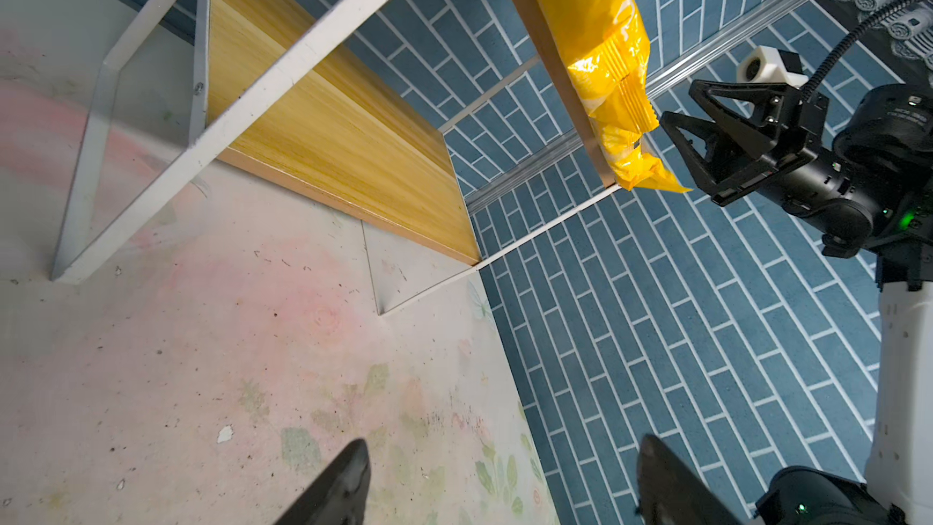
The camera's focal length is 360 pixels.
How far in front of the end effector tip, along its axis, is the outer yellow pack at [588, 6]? 10.8 centimetres from the fingertips.
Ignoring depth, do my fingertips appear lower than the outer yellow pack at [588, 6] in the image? Yes.
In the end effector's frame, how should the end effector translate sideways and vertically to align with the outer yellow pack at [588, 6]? Move the gripper 3.7 centimetres right and 10.2 centimetres up.
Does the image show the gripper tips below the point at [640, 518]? No.
